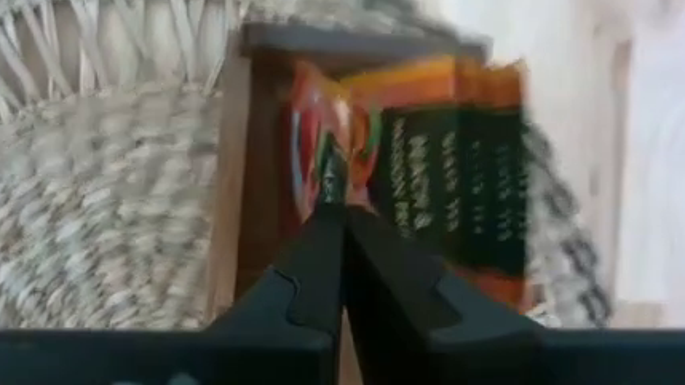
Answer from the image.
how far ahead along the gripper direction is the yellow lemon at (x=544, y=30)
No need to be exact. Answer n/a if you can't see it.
n/a
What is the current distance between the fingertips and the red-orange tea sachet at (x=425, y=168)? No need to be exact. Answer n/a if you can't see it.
4 centimeters
